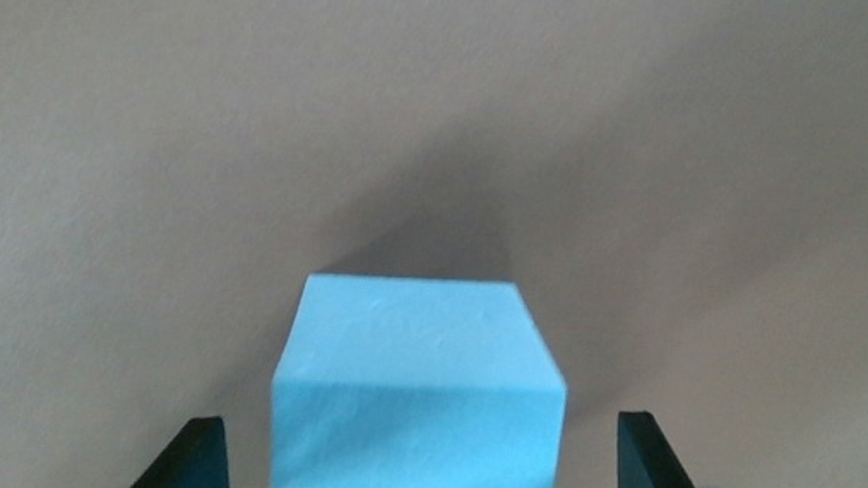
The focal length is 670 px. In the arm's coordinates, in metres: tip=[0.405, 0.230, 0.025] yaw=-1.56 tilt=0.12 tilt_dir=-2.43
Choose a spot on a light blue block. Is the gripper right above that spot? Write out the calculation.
Light blue block: at (416, 432)
Spot straight below the gripper: (422, 425)
Gap right in the picture ~ -0.001 m
Gap up in the picture ~ 0.017 m
Picture right, in the arm's axes = (cos(yaw), sin(yaw)) = (cos(-1.56), sin(-1.56)) = (0.011, -1.000)
Picture up, in the arm's axes = (-sin(yaw), cos(yaw)) = (1.000, 0.011)
Move = gap right * picture right + gap up * picture up = -0.001 * (0.011, -1.000) + 0.017 * (1.000, 0.011) = (0.017, 0.001) m
Target = tip + move = (0.405, 0.230) + (0.017, 0.001) = (0.422, 0.231) m
Distance to move = sqrt(0.017**2 + 0.001**2) = 0.017 m
Lined up (within 0.02 m)? 0.017 < 0.02, so yes
